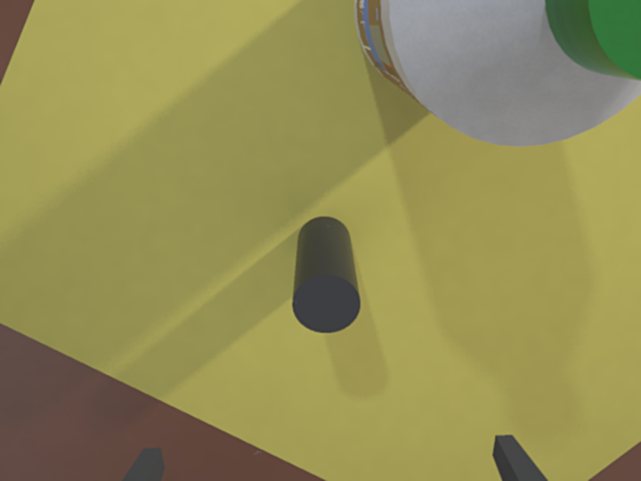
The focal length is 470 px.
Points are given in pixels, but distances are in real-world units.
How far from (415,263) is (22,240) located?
0.20 m

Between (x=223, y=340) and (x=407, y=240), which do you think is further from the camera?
(x=223, y=340)

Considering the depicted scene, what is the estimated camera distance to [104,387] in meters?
0.28

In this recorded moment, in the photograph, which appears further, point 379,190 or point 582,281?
point 582,281

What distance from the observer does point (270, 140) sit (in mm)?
220

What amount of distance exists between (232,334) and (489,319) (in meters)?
0.14

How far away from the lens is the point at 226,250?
24.3 centimetres

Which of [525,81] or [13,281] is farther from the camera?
[13,281]

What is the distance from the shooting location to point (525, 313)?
0.857 feet

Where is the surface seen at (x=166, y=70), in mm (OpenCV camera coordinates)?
(-68, -75, 206)

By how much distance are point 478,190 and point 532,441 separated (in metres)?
0.18

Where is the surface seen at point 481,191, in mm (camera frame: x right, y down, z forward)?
(79, -24, 231)

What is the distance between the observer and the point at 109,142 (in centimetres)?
21.9

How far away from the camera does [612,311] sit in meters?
0.26

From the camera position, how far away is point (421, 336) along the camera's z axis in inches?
10.52

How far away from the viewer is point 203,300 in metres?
0.26

